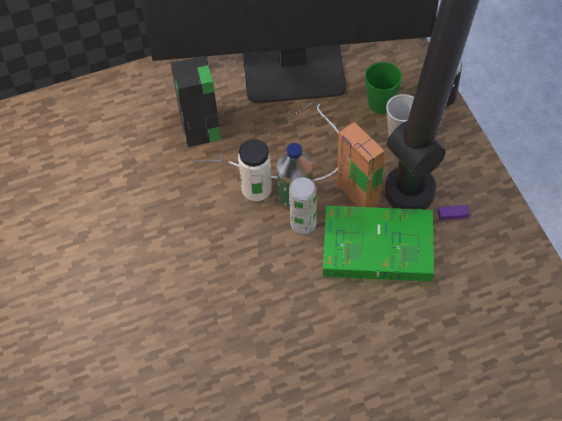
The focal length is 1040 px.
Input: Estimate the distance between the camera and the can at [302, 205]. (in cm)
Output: 200 cm
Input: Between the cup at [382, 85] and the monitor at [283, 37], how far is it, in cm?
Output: 24 cm
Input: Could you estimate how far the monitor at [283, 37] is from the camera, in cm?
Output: 223 cm
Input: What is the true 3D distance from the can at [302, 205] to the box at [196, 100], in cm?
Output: 32 cm
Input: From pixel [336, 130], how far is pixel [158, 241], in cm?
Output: 46 cm
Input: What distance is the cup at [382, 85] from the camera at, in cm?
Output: 226 cm
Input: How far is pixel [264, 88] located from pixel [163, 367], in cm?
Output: 69 cm
